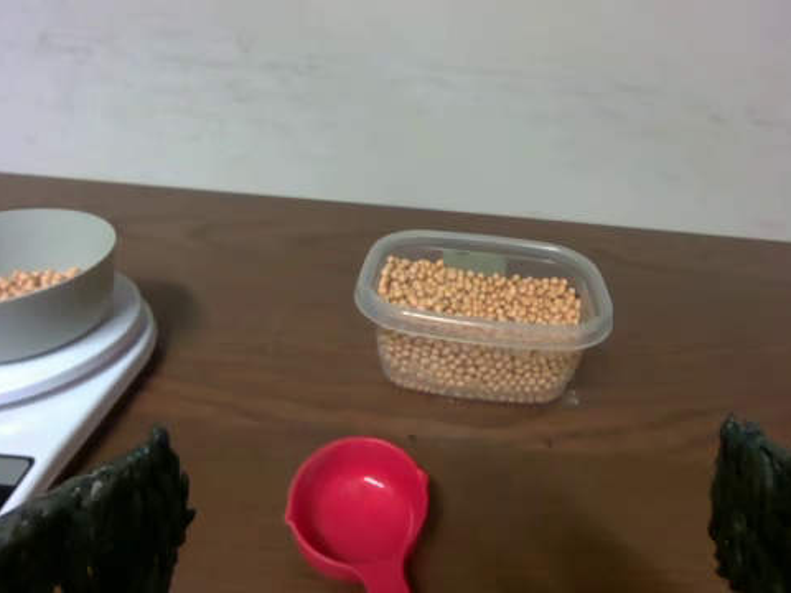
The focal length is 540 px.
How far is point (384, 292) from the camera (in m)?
0.344
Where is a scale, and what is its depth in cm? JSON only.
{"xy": [32, 414], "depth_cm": 28.5}
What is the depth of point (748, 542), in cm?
7.8
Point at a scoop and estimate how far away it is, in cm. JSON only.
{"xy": [353, 511], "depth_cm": 26.1}
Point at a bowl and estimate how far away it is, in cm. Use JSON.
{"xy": [7, 313], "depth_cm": 26.4}
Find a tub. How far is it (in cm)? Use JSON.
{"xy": [485, 322], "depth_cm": 30.2}
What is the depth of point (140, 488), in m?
0.084
